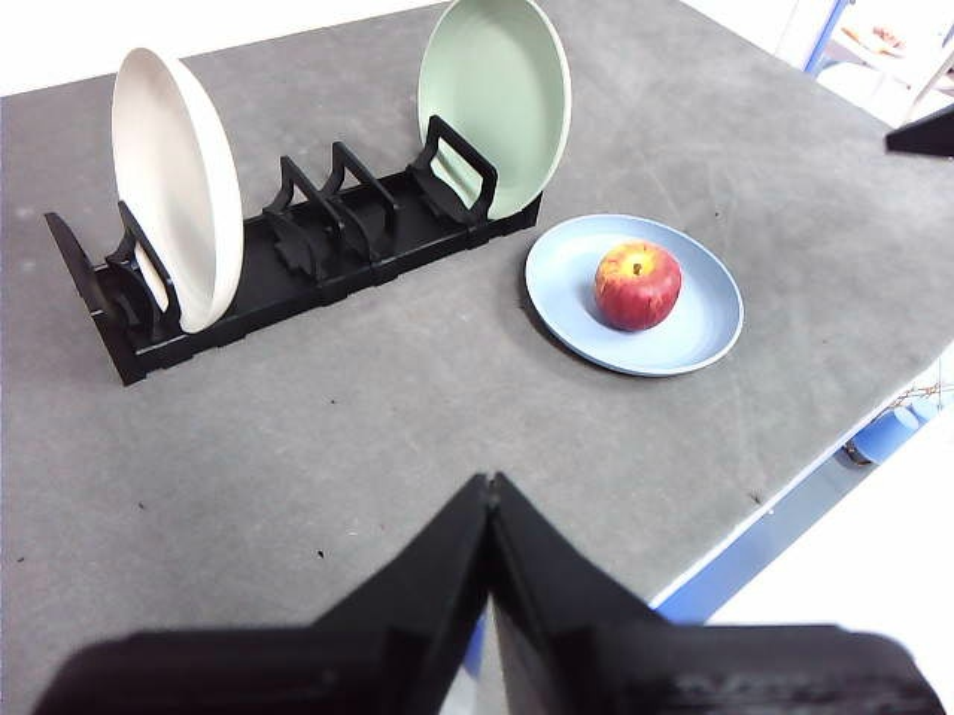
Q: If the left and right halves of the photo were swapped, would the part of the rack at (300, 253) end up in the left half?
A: no
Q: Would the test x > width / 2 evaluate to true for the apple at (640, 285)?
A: yes
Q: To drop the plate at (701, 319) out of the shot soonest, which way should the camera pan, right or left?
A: left
